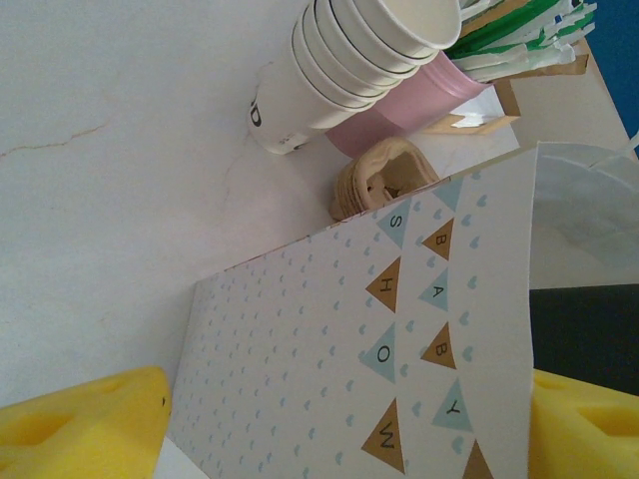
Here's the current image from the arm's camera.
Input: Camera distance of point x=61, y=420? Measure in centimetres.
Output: 7.1 cm
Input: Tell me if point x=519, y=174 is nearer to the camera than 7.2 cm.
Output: no
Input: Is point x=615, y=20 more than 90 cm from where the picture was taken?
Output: no
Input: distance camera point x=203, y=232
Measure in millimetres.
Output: 325 mm
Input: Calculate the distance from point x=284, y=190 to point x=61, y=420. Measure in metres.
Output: 0.320 m
